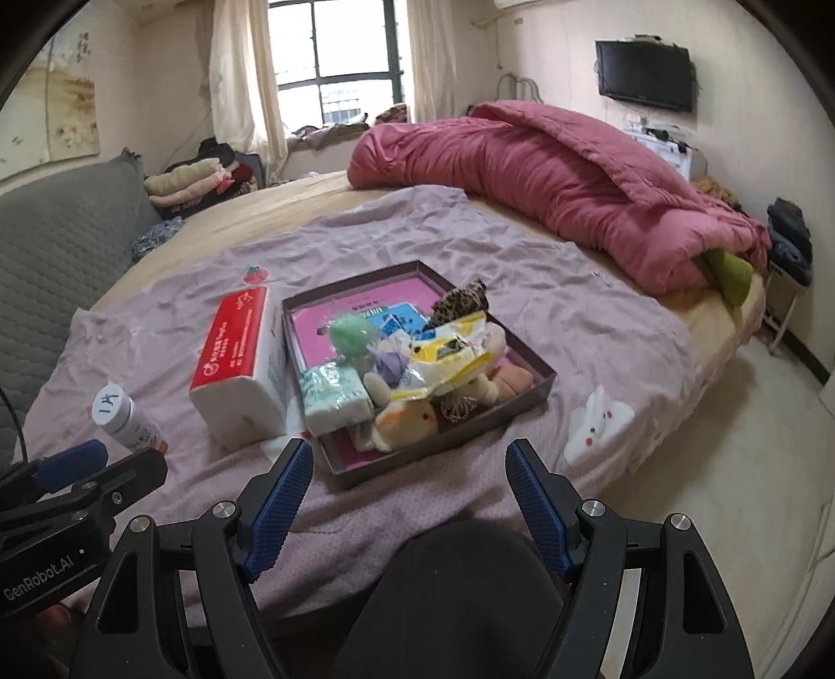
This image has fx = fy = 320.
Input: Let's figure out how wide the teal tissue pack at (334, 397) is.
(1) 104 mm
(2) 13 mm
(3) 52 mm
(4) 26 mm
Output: 3
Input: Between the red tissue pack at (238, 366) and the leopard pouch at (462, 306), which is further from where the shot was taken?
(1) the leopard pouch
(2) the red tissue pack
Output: 1
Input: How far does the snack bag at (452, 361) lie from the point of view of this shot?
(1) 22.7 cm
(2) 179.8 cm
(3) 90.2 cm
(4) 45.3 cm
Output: 1
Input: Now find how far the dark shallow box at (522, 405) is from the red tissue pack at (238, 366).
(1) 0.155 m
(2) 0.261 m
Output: 2
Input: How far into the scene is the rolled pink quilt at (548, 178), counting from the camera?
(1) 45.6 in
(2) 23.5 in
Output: 2
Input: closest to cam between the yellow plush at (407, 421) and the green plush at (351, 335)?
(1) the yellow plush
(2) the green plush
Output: 1
